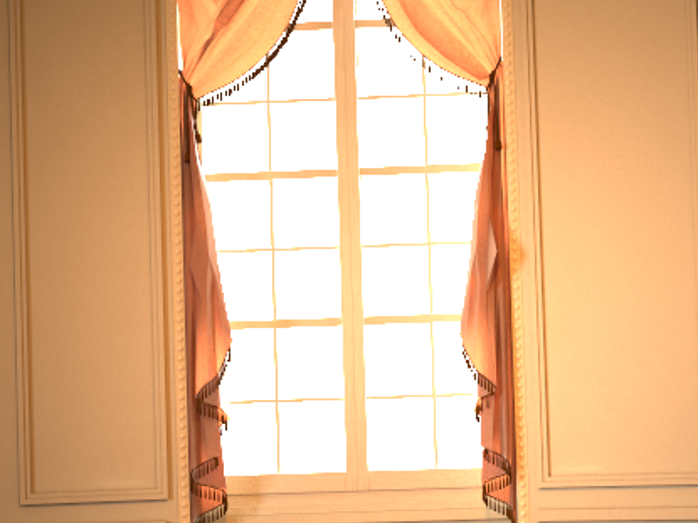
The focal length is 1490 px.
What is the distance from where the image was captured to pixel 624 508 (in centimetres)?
558

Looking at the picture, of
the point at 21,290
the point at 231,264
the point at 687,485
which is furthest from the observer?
the point at 231,264

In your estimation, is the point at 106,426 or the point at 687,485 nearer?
the point at 687,485

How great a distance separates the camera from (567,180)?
5847 millimetres

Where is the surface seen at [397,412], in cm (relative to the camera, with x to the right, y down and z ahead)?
(20, 63, 614)

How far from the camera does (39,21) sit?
6075mm

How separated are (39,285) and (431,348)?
1586 millimetres

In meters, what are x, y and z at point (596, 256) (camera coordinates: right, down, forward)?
(0.96, -0.02, 5.77)

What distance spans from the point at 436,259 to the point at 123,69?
1.47 meters

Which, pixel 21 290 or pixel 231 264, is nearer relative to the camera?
pixel 21 290

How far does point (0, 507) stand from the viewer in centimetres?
579

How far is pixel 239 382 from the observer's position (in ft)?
20.4

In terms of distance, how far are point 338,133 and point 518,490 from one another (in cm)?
167

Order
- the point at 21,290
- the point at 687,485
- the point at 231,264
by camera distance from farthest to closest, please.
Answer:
the point at 231,264, the point at 21,290, the point at 687,485

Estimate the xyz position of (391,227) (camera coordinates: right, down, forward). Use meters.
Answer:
(0.18, -0.14, 6.23)

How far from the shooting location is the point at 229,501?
615 cm

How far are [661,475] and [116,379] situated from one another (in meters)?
2.17

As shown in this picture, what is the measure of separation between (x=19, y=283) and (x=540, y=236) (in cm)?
204

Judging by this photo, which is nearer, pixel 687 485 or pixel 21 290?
pixel 687 485

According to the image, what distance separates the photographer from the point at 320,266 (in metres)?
6.24

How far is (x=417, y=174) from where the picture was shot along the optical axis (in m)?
6.24

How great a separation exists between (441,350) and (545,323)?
0.53 meters

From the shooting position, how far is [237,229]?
20.7 feet
